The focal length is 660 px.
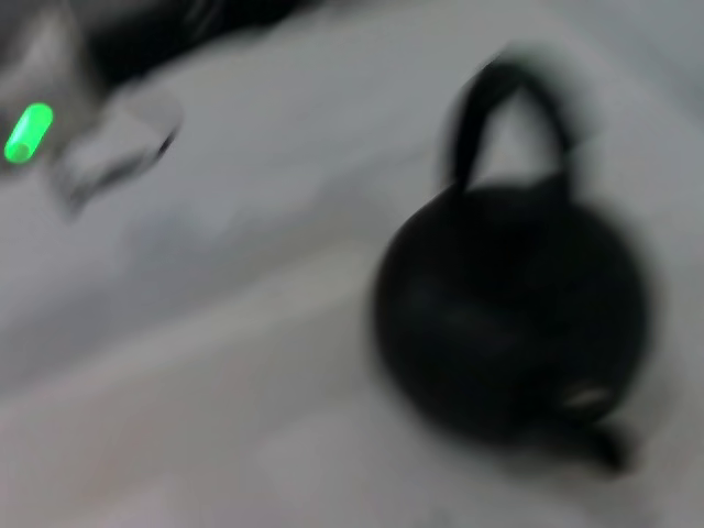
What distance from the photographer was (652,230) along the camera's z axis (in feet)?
1.222

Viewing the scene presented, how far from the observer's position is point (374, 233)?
0.400 metres

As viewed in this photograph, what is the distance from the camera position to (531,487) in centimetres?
28.2

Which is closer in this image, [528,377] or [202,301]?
[528,377]

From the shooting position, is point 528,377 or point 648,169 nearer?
point 528,377

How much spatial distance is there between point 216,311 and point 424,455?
14.5 centimetres

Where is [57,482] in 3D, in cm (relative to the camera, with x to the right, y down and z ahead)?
(-13.9, 10.0, 31.1)

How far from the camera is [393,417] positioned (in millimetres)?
312

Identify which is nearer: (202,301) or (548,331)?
(548,331)

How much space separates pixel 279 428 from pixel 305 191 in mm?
167

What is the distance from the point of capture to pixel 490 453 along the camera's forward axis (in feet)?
0.961

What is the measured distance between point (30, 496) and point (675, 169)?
0.387 metres

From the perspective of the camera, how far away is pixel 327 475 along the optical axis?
0.296 meters

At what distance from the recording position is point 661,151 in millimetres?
413

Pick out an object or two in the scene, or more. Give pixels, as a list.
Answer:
- teapot [510, 307]
- green light [29, 132]

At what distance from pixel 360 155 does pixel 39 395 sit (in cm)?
23.9

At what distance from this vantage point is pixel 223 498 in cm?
29.5

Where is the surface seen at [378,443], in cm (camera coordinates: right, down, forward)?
(0.9, 8.1, 30.3)
